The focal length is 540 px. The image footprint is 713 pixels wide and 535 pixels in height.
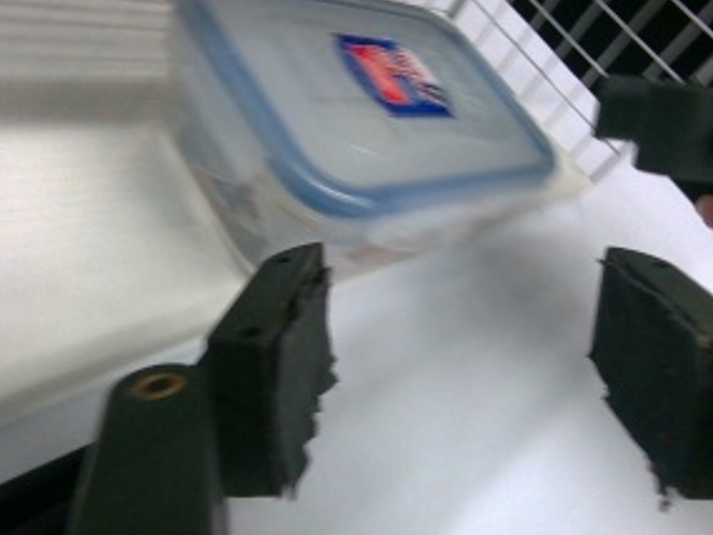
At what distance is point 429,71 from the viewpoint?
0.621 feet

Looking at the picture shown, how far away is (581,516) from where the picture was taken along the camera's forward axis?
0.625 ft

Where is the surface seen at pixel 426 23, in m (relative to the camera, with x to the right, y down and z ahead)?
(0.028, -0.097, 0.214)

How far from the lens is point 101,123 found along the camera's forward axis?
0.18 meters

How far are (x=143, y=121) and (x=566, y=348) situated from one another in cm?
19.6

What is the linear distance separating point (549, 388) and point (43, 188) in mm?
193

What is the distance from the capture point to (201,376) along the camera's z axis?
0.07m

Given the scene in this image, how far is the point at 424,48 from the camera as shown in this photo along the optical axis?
0.649ft

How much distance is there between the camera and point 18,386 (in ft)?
0.41

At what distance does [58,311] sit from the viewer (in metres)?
0.14

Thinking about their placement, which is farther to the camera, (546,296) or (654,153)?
(546,296)

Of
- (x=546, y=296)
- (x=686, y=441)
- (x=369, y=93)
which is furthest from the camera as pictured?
(x=546, y=296)

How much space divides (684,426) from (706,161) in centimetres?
10.3

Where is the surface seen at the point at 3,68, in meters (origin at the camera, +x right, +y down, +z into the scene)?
(-0.104, -0.059, 0.173)

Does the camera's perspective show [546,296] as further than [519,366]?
Yes

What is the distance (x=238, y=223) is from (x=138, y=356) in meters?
0.04

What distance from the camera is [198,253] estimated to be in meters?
0.17

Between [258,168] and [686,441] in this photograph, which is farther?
[258,168]

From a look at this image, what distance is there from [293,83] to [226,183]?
0.109 feet

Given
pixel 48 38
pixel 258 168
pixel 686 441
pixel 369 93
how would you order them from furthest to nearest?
pixel 48 38 > pixel 369 93 > pixel 258 168 > pixel 686 441

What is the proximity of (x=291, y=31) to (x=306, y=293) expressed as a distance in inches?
4.15

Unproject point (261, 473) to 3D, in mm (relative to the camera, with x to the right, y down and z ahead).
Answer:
(-13, 29, 77)

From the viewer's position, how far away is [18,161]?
15.7 cm
